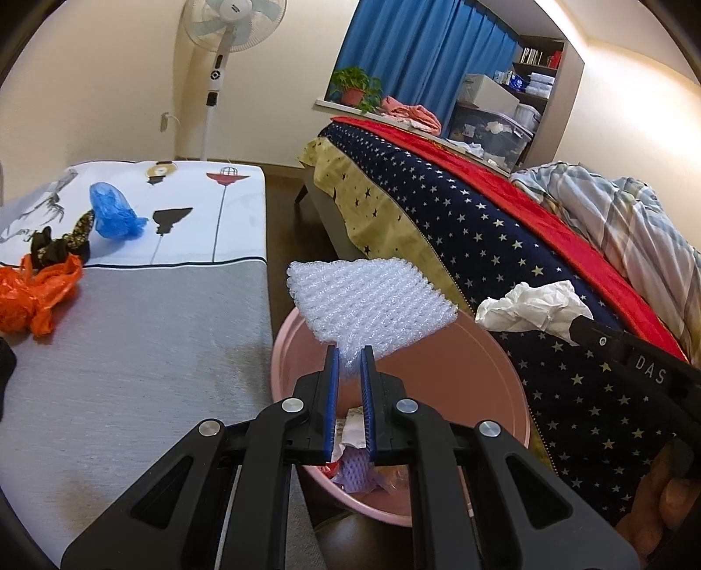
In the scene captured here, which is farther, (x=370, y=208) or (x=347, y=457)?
(x=370, y=208)

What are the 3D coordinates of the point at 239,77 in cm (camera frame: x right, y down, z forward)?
(-56.4, -106.2, 98.0)

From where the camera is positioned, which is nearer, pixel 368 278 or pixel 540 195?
pixel 368 278

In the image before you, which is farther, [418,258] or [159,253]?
[418,258]

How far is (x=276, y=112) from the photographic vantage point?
1199 mm

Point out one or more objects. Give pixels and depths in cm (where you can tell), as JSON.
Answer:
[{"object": "dark patterned scrap", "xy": [61, 244]}, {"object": "table", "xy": [132, 351], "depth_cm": 13.9}, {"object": "orange plastic bag", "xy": [37, 294]}, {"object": "paper", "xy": [532, 307], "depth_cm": 15.7}, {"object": "pink bin", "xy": [467, 372], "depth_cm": 28.8}]

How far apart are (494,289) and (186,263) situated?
0.323m

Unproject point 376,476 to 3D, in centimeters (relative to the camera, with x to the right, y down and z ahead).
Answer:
(3.9, 28.9, 33.5)

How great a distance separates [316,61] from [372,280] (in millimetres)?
1507

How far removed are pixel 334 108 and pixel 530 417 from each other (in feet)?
5.220

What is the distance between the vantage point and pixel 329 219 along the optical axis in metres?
0.771

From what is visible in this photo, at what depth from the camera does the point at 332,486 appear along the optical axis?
4.85 inches

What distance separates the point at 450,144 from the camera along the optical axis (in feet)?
5.240

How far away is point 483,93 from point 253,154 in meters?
1.913

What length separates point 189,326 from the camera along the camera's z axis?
17.4 cm

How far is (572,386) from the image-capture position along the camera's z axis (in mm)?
174

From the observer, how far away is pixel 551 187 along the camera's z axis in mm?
656

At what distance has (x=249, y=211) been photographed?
0.322m
